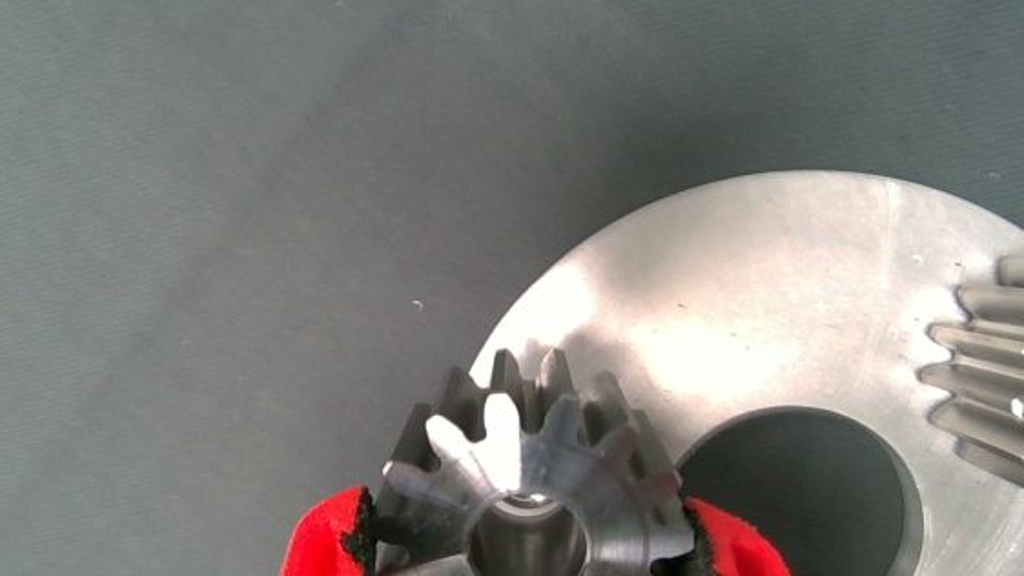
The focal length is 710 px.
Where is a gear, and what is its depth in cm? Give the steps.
Position in the image: (563, 569)
Edge pixels: (379, 517), (684, 517)
Size in pixels = 684 − 379 = 305 px
True size ≈ 3.8 cm
Distance = focal length × true size / size in pixels = 710 × 3.8 / 305 = 8.8 cm
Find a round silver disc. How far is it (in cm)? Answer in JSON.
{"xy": [746, 296], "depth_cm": 13.1}
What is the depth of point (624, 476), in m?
0.086
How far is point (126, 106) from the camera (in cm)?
14.4
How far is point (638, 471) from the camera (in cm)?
8.8
